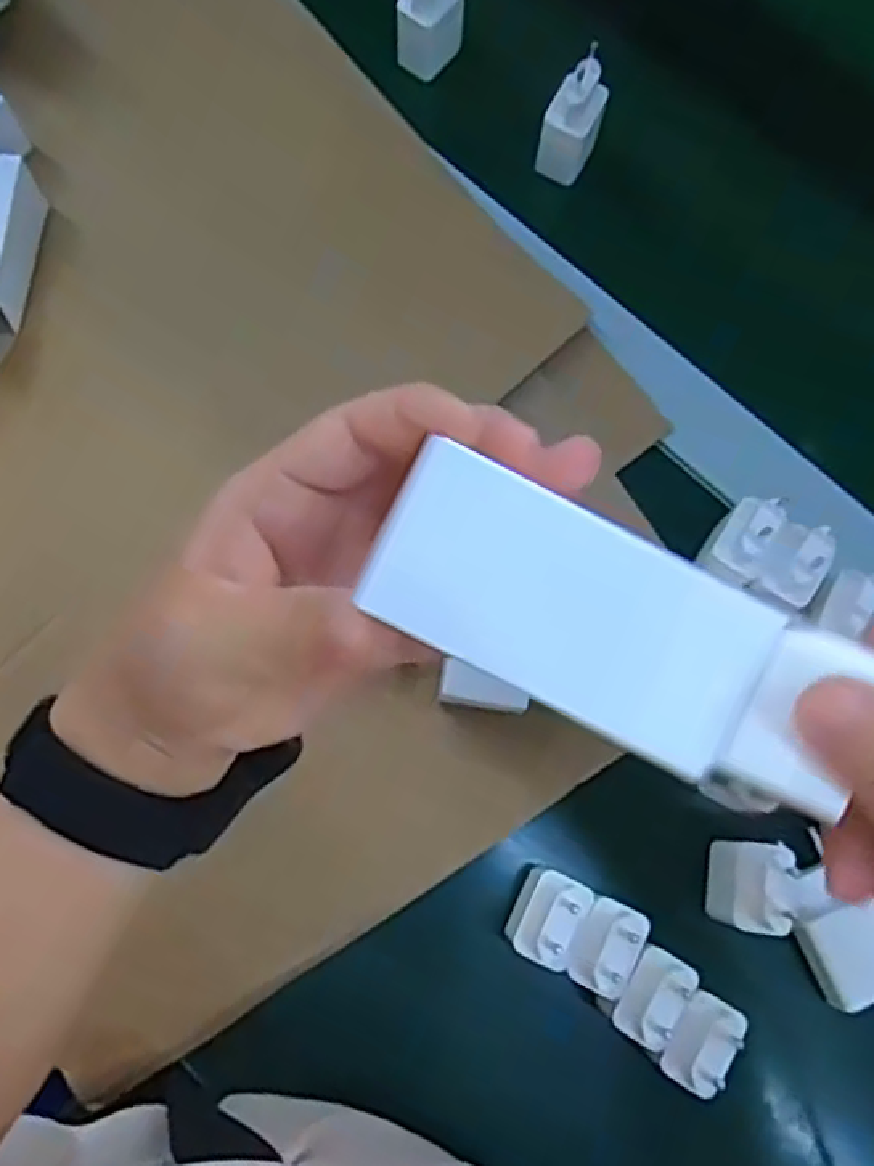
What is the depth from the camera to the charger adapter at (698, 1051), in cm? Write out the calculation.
Edges: (727, 1003), (684, 1089)
True span parallel to the image plane ~ 4.2 cm
Apparent span = sqrt((727 - 684)**2 + (1089 - 1003)**2) = 96 px
Focal length ~ 930 px
Distance from the camera = focal length * true span / apparent span = 930 * 4.2 / 96 = 40.7 cm
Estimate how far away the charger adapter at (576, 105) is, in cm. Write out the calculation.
Edges: (597, 43), (552, 182)
True span parallel to the image plane ~ 8.6 cm
Apparent span = sqrt((597 - 552)**2 + (182 - 43)**2) = 146 px
Distance from the camera = focal length * true span / apparent span = 930 * 8.6 / 146 = 54.8 cm
